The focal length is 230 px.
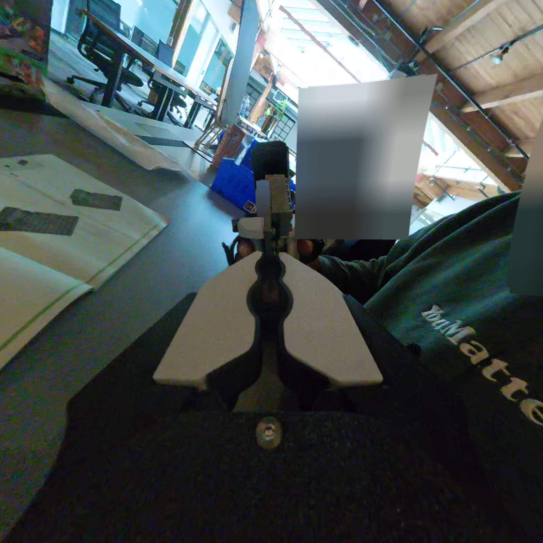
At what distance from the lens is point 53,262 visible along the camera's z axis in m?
0.212

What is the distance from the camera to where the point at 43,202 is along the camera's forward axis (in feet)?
0.847

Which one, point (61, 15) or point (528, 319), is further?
point (61, 15)

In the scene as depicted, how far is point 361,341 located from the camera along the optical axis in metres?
0.075

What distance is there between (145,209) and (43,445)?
0.313 m

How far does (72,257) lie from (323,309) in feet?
0.838

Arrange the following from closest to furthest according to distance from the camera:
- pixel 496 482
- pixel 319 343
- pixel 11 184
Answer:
1. pixel 319 343
2. pixel 496 482
3. pixel 11 184

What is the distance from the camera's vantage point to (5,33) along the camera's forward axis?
1.186 ft

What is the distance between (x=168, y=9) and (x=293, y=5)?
2369 millimetres

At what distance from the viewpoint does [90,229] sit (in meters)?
0.268

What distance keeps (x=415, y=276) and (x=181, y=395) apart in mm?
283

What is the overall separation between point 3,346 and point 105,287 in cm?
8.9

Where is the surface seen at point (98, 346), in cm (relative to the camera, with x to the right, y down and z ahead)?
(-13.6, 5.9, 18.5)

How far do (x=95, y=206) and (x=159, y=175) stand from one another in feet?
0.780

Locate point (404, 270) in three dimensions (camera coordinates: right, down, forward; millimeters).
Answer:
(165, -1, 287)

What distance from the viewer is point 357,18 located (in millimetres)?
3588

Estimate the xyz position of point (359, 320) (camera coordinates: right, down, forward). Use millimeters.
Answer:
(32, 18, 83)

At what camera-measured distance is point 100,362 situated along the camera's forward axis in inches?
6.98

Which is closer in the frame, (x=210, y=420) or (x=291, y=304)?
(x=210, y=420)

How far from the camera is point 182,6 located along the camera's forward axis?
4.035 metres

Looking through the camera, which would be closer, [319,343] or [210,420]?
[210,420]

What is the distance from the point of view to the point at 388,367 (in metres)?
0.067

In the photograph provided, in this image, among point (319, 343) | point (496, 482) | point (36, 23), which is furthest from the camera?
point (36, 23)
